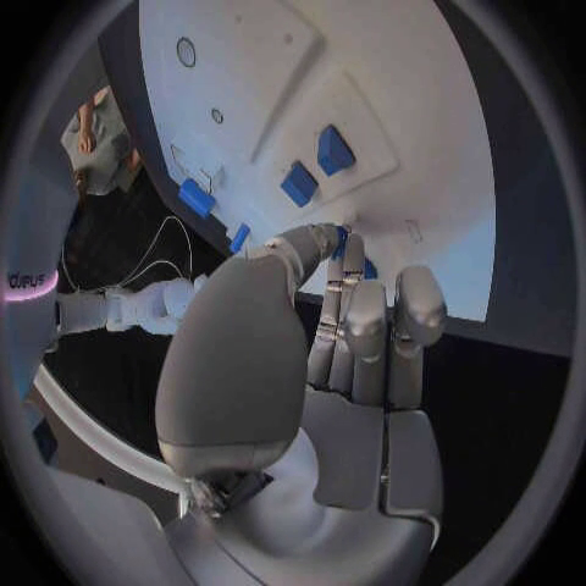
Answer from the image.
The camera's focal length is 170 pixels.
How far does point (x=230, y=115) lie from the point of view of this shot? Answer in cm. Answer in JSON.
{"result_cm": 9.4}
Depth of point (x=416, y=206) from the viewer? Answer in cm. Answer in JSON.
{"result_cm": 8.8}
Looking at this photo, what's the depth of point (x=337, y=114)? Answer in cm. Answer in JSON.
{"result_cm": 6.7}
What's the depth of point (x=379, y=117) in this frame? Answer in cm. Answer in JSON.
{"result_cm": 6.1}
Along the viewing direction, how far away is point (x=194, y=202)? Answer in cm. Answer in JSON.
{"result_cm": 23.4}
